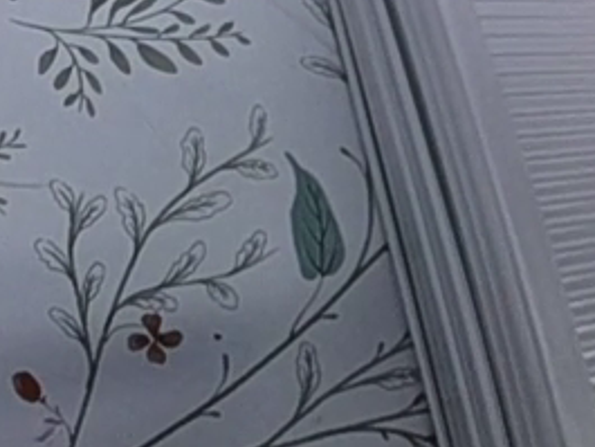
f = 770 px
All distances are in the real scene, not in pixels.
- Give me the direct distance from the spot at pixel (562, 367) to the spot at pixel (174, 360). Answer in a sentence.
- The actual distance between the spot at pixel (562, 367) and the spot at pixel (174, 360) is close to 92 mm.
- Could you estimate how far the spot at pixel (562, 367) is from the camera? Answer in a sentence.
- From the lens, the spot at pixel (562, 367) is about 131 mm away.
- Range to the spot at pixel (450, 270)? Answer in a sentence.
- The range from the camera to the spot at pixel (450, 270) is 165 mm.
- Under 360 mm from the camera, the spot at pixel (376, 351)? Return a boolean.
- true
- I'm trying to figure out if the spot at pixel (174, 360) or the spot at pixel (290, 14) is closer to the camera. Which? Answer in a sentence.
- Of the spot at pixel (174, 360) and the spot at pixel (290, 14), the one in front from the camera's view is the spot at pixel (174, 360).
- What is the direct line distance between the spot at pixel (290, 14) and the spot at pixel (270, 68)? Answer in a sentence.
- The real-world distance between the spot at pixel (290, 14) and the spot at pixel (270, 68) is approximately 21 mm.
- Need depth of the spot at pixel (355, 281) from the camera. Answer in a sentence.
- The depth at the spot at pixel (355, 281) is 198 mm.
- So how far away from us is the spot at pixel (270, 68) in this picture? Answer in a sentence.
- The camera sees the spot at pixel (270, 68) at a depth of 216 mm.
